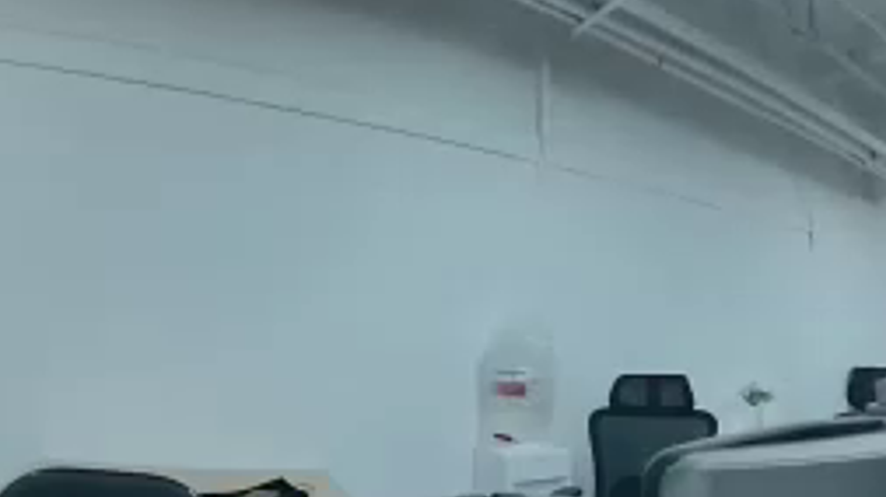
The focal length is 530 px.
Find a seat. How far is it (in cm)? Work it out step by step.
Location: (649, 411)
Opposite edges: (595, 483), (688, 382)
Size in pixels = √((688 − 595)² + (483 − 382)²) = 137 px
Physical size ≈ 59.9 cm
Depth = focal length × physical size ÷ size in pixels = 530 × 59.9 ÷ 137 = 231.7 cm
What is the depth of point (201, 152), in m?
1.92
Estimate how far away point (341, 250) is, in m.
2.13
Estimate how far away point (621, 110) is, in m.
3.07
